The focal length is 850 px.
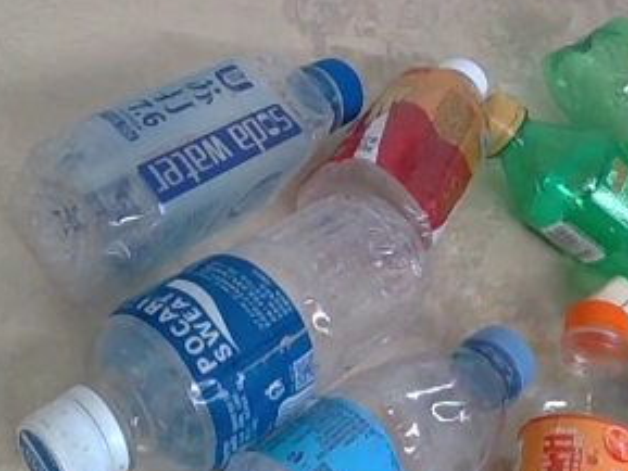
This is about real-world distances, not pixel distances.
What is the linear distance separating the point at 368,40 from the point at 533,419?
8.82 inches

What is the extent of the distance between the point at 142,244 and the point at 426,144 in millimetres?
137

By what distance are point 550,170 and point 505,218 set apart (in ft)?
0.14

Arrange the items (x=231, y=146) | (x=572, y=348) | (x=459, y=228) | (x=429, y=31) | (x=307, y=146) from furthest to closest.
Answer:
(x=429, y=31), (x=459, y=228), (x=572, y=348), (x=307, y=146), (x=231, y=146)

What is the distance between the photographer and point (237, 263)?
0.29 m

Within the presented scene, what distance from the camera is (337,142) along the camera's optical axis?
38.5cm

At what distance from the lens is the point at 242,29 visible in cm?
42.4

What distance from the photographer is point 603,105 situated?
0.48 m

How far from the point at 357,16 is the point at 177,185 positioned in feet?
0.74

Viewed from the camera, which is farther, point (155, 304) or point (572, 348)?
point (572, 348)

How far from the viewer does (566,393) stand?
383 mm

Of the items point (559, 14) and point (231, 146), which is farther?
point (559, 14)

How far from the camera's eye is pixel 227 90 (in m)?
0.32

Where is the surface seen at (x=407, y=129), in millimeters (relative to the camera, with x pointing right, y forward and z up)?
(40, 364, 46)

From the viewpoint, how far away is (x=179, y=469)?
28.0 cm

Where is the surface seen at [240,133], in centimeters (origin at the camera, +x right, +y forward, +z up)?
(-2.8, 31.5, 3.8)

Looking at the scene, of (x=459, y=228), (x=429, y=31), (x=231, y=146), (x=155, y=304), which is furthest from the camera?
(x=429, y=31)

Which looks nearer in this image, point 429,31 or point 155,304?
point 155,304

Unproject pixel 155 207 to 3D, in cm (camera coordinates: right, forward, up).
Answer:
(-5.3, 28.3, 1.0)

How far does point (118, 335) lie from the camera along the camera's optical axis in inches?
10.93

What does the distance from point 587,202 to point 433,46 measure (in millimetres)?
136

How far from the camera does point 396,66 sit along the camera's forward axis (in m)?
0.47

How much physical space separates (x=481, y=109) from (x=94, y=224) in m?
0.20
